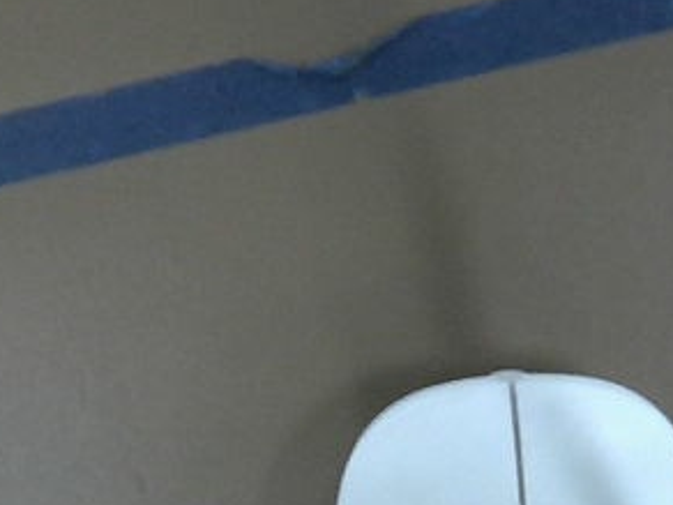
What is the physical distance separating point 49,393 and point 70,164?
0.115 ft

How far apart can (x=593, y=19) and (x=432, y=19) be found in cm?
2.4

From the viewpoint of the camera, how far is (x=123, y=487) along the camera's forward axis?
17.0 centimetres

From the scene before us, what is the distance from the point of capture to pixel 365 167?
16.3cm

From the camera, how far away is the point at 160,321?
16.6 centimetres

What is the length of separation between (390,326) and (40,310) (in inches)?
2.08

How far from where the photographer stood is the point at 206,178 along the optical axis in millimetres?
163

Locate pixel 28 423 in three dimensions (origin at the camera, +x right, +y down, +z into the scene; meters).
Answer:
(-0.047, 0.027, 0.169)

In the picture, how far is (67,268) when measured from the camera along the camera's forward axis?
0.545 feet

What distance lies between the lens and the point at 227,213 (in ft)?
0.54

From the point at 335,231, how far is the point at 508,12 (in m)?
0.04

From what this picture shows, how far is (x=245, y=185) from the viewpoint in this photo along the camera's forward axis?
163mm

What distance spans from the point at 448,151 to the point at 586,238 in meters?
0.03

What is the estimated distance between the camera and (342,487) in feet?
0.52

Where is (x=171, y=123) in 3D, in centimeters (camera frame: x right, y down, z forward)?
(-2.4, -1.9, 16.3)

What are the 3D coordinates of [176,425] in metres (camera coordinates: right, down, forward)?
(-0.025, 0.027, 0.168)

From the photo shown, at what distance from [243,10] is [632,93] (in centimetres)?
5.8

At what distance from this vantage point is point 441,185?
0.16 metres
